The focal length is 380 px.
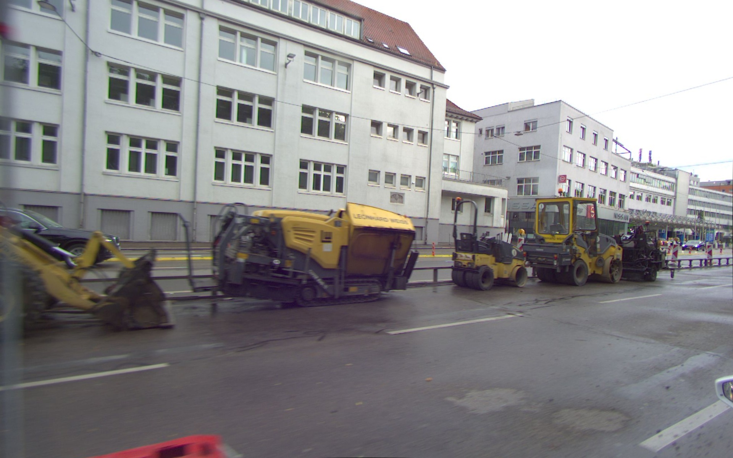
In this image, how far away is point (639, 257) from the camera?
13248 millimetres

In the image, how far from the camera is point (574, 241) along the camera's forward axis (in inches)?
461

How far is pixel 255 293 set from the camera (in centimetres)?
690

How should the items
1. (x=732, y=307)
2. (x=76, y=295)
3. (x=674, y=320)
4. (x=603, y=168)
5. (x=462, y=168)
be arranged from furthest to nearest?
(x=603, y=168) → (x=462, y=168) → (x=732, y=307) → (x=674, y=320) → (x=76, y=295)

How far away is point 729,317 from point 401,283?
238 inches

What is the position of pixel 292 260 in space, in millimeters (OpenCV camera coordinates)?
(-1464, 521, 7183)

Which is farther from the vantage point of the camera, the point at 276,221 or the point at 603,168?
the point at 603,168

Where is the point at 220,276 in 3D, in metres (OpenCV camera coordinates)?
(-2.76, 0.80, 6.98)

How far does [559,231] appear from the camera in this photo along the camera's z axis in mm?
11625

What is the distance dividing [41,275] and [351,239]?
16.2 feet

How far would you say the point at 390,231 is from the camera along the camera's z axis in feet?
26.5

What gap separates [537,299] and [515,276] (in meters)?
2.83

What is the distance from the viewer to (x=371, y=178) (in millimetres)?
30703

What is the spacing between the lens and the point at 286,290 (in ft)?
23.3

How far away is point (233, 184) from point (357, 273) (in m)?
19.0

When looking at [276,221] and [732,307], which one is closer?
[276,221]

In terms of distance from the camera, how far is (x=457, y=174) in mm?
42145

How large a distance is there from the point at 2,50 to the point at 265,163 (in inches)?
978

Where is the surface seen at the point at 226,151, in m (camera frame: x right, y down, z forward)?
(-9.24, -5.01, 24.37)

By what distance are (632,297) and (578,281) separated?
105 inches

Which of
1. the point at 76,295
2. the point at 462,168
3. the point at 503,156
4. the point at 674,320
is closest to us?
the point at 76,295

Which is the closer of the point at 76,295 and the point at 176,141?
the point at 76,295

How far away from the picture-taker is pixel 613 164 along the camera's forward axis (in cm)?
5891
